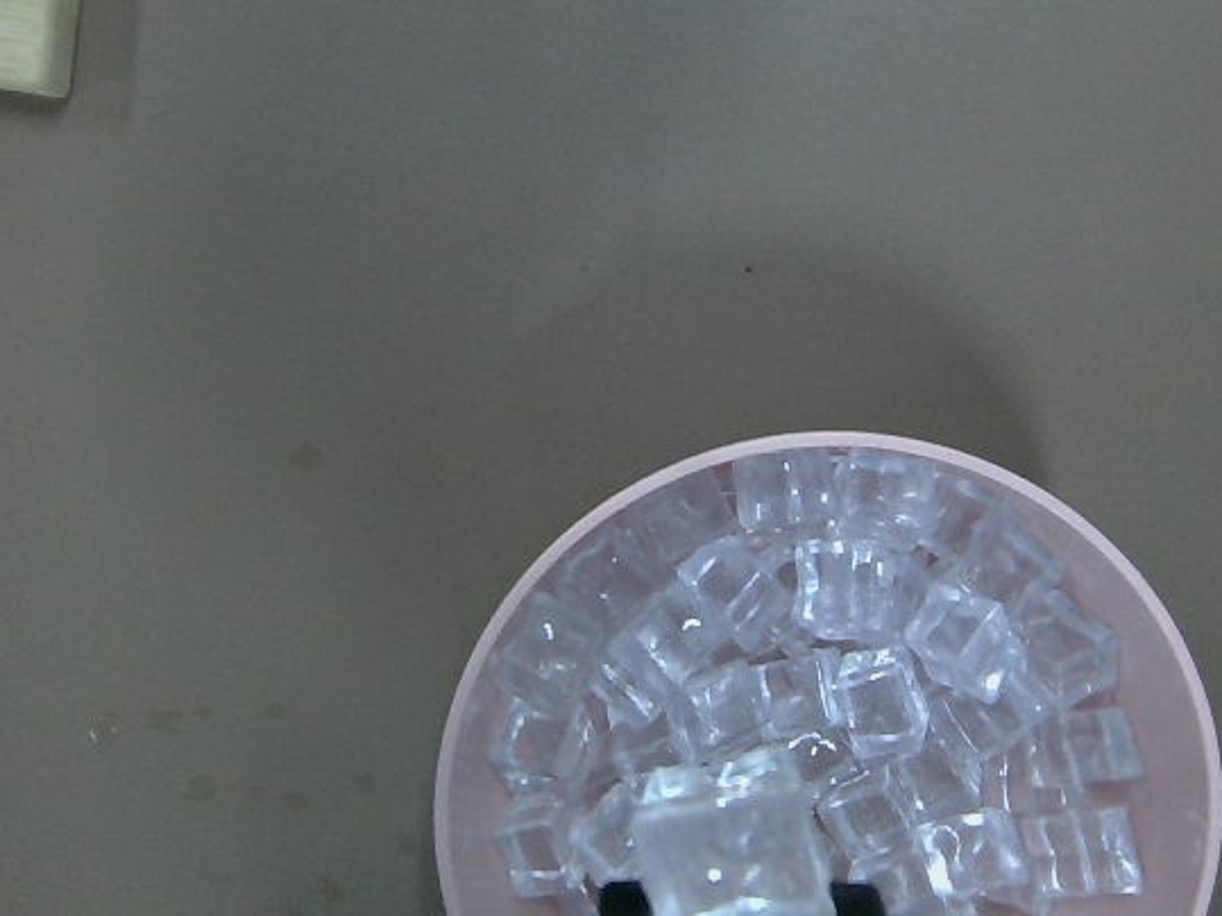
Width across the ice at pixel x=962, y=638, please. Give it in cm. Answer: Approximately 2.9 centimetres
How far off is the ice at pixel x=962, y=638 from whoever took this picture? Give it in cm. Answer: Approximately 28.3 centimetres
